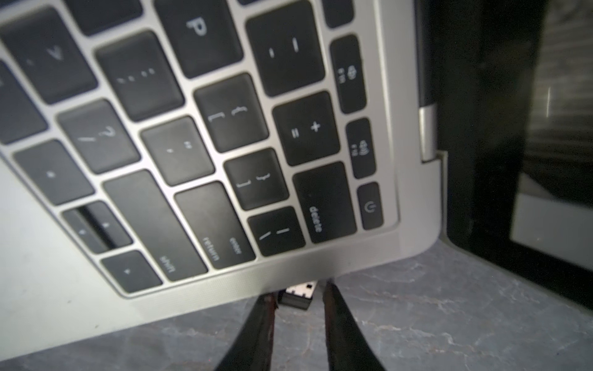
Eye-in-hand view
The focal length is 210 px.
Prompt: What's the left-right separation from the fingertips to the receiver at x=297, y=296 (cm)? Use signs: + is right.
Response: -0.1

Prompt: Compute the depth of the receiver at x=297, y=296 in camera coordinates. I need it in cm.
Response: 9.2

